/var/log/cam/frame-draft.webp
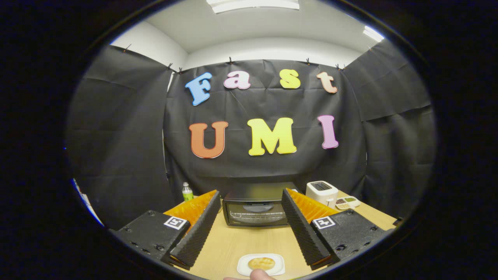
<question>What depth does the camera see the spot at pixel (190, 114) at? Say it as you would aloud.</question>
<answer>thirty-seven inches</answer>
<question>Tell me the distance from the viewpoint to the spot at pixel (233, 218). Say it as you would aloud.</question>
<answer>eighteen inches</answer>
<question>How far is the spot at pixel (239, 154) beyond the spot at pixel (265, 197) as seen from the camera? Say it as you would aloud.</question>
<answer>seventeen inches</answer>
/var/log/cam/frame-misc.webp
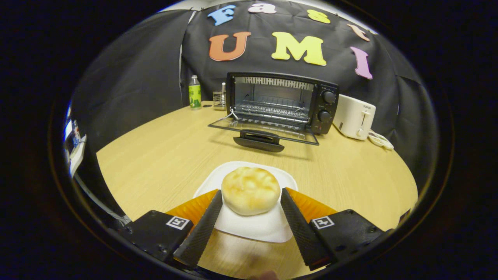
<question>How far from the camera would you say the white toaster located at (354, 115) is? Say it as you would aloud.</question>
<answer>thirteen inches</answer>
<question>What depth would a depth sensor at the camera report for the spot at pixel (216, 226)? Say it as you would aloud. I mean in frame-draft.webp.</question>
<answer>eighteen inches</answer>
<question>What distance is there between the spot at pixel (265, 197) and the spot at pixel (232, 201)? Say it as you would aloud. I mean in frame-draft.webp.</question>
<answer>five inches</answer>
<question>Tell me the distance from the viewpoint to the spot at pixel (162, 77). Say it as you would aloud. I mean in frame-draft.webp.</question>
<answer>thirty-two inches</answer>
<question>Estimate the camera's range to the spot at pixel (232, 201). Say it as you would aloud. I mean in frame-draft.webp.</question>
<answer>seventeen inches</answer>
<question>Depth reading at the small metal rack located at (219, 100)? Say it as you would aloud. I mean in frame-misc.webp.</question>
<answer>twenty-one inches</answer>
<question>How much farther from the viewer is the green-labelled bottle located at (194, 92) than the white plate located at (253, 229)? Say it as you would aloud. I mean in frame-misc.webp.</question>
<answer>fifteen inches</answer>
